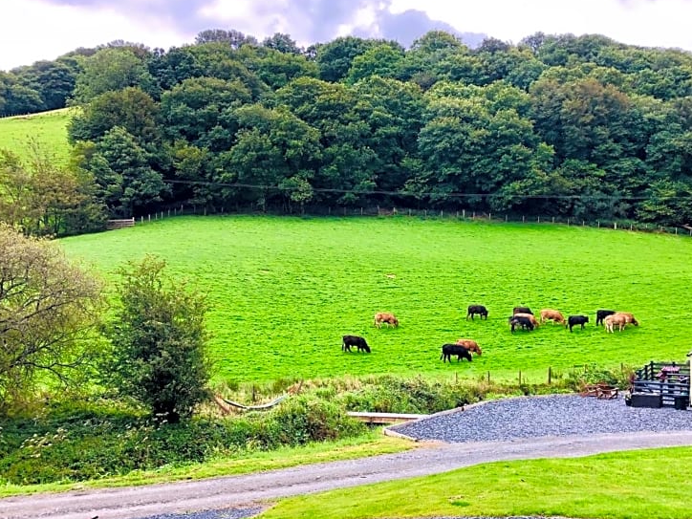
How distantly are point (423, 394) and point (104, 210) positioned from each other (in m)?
45.4

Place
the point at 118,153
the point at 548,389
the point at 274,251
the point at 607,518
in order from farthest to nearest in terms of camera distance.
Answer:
the point at 118,153, the point at 274,251, the point at 548,389, the point at 607,518

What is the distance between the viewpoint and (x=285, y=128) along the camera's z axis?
70277mm

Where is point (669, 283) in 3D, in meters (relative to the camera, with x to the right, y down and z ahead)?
(23.94, 1.77, 48.65)

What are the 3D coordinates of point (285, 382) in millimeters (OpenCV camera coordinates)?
(-2733, 5563, 30020)

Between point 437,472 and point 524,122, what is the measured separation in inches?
2343

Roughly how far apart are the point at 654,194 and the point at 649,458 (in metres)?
58.0

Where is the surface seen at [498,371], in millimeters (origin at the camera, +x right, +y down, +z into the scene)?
(7588, 5566, 32849)

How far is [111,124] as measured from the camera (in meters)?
70.4

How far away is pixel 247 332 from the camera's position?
3768cm

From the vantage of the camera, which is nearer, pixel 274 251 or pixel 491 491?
pixel 491 491

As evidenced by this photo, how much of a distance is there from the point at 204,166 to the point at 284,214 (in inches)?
383

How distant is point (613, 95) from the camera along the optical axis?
77.1m

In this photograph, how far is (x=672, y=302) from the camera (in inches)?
1751

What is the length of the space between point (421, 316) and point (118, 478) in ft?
78.9

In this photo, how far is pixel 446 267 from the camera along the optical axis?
52.2 metres

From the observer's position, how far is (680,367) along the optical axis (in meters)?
30.8

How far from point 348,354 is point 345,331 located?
142 inches

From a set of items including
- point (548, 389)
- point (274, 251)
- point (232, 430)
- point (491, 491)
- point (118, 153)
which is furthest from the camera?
point (118, 153)

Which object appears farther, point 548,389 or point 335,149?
point 335,149

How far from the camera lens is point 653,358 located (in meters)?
34.0

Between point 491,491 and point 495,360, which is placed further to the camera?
point 495,360

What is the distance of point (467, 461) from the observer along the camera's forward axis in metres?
20.6
